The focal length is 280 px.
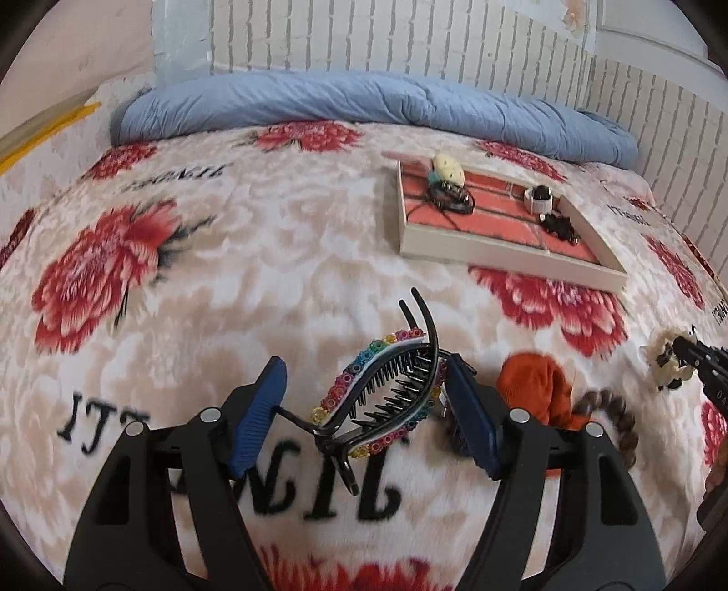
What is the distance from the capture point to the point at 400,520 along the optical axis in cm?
11.6

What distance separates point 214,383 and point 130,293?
14.4cm

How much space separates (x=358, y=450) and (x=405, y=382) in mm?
36

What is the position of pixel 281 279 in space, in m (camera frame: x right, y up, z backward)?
(-0.070, 0.009, -0.235)

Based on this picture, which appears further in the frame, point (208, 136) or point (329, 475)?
point (208, 136)

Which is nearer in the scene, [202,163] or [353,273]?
[353,273]

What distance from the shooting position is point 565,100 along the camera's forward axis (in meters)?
0.928

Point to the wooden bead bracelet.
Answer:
(610, 416)

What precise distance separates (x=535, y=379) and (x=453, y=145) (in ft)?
2.087

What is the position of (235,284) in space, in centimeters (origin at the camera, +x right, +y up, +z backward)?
(-11.2, 0.4, -22.7)

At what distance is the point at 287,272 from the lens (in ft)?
0.794

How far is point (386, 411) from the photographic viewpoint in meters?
0.109

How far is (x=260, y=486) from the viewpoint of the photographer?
0.122 m

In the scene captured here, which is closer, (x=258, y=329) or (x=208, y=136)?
(x=258, y=329)

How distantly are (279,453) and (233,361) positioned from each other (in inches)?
2.89

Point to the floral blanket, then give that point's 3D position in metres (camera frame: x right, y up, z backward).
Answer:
(228, 272), at (-0.123, 0.015, -0.235)

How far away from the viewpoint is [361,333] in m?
0.205

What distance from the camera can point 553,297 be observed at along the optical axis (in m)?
0.259

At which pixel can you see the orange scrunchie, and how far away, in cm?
(535, 391), 13.2 cm

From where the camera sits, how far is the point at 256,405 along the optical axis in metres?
0.079

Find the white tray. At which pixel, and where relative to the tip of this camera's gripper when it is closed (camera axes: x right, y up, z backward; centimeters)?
(492,247), offset (12.5, 7.5, -12.2)
